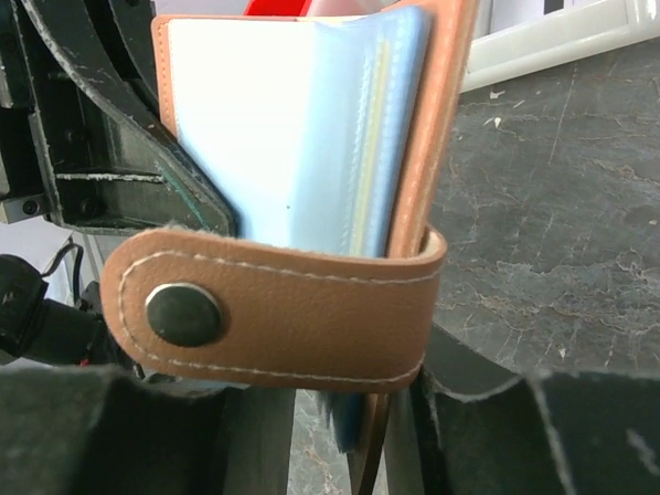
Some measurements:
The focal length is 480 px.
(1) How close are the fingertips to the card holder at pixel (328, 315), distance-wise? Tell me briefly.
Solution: Around 8.4 cm to the card holder at pixel (328, 315).
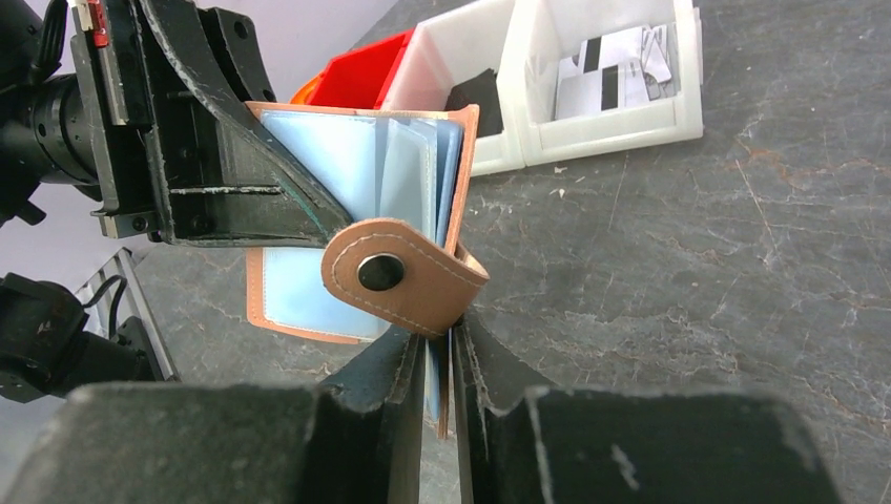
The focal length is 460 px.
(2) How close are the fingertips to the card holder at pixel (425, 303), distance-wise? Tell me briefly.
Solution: Around 4.8 cm to the card holder at pixel (425, 303).
